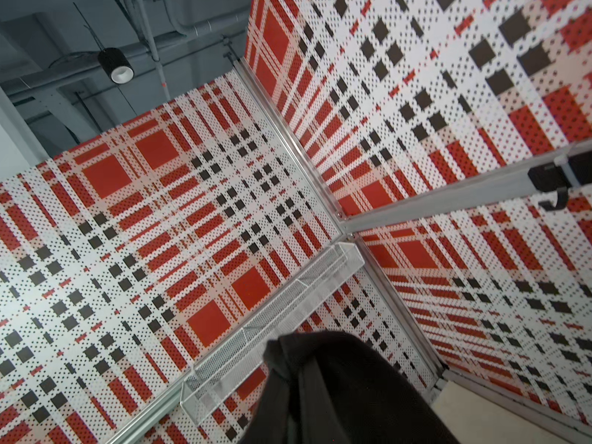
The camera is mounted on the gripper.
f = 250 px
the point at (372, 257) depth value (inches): 26.8
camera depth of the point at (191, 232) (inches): 22.6
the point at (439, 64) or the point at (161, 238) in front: point at (439, 64)
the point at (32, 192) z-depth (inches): 19.5
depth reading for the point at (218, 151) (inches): 24.2
